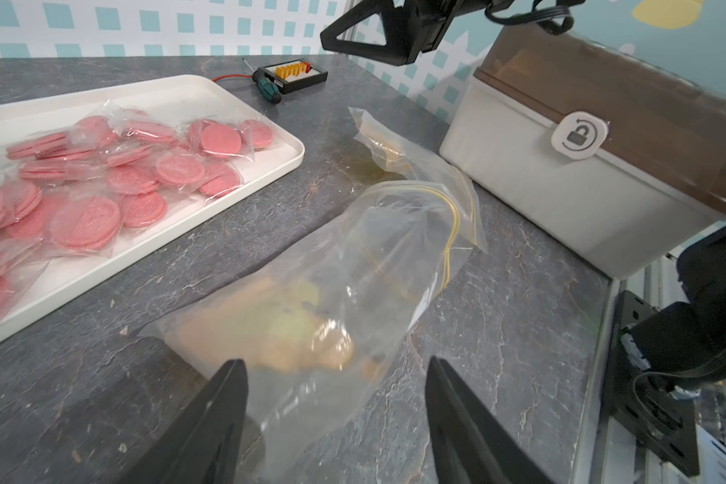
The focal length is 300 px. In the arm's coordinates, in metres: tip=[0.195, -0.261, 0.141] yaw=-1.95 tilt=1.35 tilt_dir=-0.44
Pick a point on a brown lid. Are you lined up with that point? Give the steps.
Brown lid: pixel (638, 104)
Spot straight below the gripper: (273, 475)
Gap right in the image ≈ 0.339 m
Gap up in the image ≈ 0.288 m
Image right, in the arm's axes = (cos(yaw), sin(yaw)) = (cos(-1.95), sin(-1.95)) = (-0.370, -0.929)
Image up, in the arm's axes = (-sin(yaw), cos(yaw)) = (0.929, -0.370)
Move = gap right · image right + gap up · image up = 0.339 · (-0.370, -0.929) + 0.288 · (0.929, -0.370) = (0.142, -0.421) m
Goal = tip + move = (0.195, -0.261) + (0.142, -0.421) = (0.337, -0.682) m
Distance to move = √(0.142² + (-0.421)²) = 0.444 m
Lined up (within 0.02 m)? 0.444 ≥ 0.02, so no
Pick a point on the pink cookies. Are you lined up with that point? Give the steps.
Pink cookies: pixel (85, 223)
Spot straight below the gripper: (273, 475)
Gap right in the image ≈ -0.165 m
Gap up in the image ≈ 0.125 m
Image right, in the arm's axes = (cos(yaw), sin(yaw)) = (cos(-1.95), sin(-1.95)) = (-0.370, -0.929)
Image up, in the arm's axes = (-sin(yaw), cos(yaw)) = (0.929, -0.370)
Move = gap right · image right + gap up · image up = -0.165 · (-0.370, -0.929) + 0.125 · (0.929, -0.370) = (0.177, 0.107) m
Goal = tip + move = (0.195, -0.261) + (0.177, 0.107) = (0.372, -0.154) m
Distance to move = √(0.177² + 0.107²) = 0.207 m
Lined up (within 0.02 m)? 0.207 ≥ 0.02, so no
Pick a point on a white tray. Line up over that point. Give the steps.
White tray: pixel (40, 109)
Spot straight below the gripper: (273, 475)
Gap right in the image ≈ -0.290 m
Gap up in the image ≈ 0.262 m
Image right, in the arm's axes = (cos(yaw), sin(yaw)) = (cos(-1.95), sin(-1.95)) = (-0.370, -0.929)
Image up, in the arm's axes = (-sin(yaw), cos(yaw)) = (0.929, -0.370)
Move = gap right · image right + gap up · image up = -0.290 · (-0.370, -0.929) + 0.262 · (0.929, -0.370) = (0.351, 0.172) m
Goal = tip + move = (0.195, -0.261) + (0.351, 0.172) = (0.546, -0.089) m
Distance to move = √(0.351² + 0.172²) = 0.391 m
Lined up before moving (within 0.02 m)? 0.391 ≥ 0.02, so no
